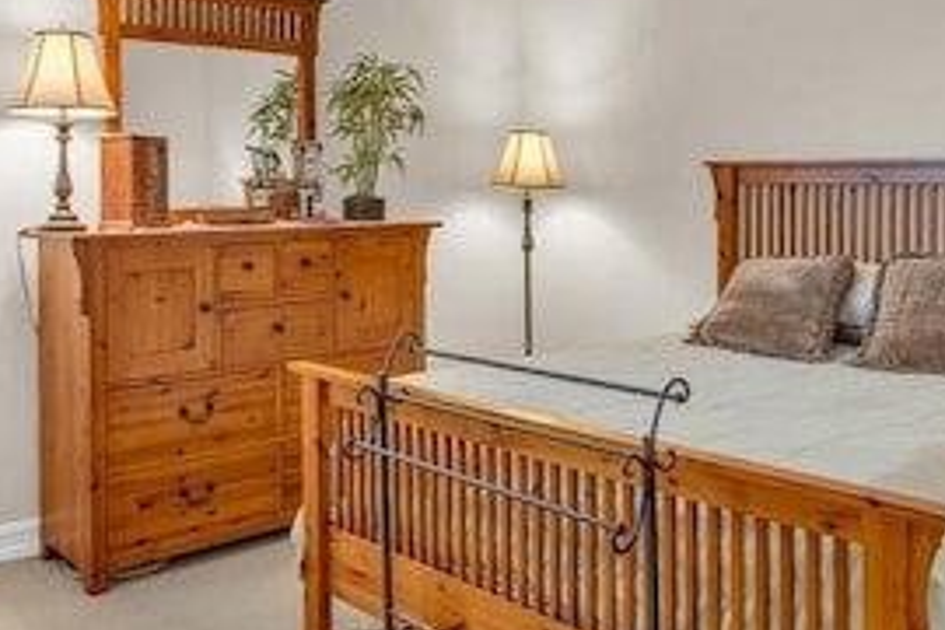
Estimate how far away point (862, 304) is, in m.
3.598
